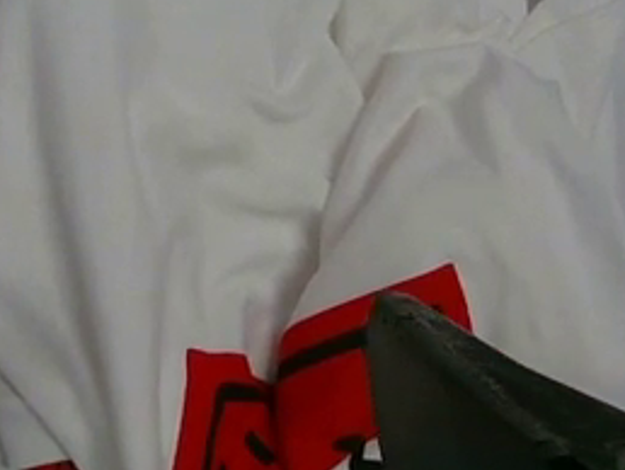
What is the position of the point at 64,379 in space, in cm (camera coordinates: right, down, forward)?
(-7.7, 4.5, 29.1)

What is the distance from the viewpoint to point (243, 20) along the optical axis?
32.9 cm

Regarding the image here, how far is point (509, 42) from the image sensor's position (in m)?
0.400

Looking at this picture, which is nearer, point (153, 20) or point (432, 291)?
point (153, 20)

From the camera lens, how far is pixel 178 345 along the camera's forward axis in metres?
0.312

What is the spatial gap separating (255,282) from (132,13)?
0.110 m

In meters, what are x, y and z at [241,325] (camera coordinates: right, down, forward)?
(-0.026, 0.033, 0.350)

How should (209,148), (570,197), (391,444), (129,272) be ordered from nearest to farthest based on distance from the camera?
(391,444) < (129,272) < (209,148) < (570,197)

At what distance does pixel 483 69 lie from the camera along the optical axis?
36.2 cm

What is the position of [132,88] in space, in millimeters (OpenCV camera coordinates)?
(-56, -46, 291)

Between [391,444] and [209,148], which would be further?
[209,148]

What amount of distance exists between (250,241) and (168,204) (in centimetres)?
4.5

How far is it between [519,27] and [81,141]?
20.9 cm

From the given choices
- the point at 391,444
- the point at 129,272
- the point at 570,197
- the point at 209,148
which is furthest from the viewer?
the point at 570,197

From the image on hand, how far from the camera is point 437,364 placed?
0.390 ft

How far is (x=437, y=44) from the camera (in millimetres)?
364

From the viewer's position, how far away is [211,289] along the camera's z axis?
0.337 meters

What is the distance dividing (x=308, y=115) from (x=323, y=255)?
0.051m

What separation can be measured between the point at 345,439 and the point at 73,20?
0.172m

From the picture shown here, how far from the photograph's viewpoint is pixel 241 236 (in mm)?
342

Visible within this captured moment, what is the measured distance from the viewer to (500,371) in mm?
112

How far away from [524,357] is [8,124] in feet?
0.661

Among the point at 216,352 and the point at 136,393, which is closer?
the point at 136,393
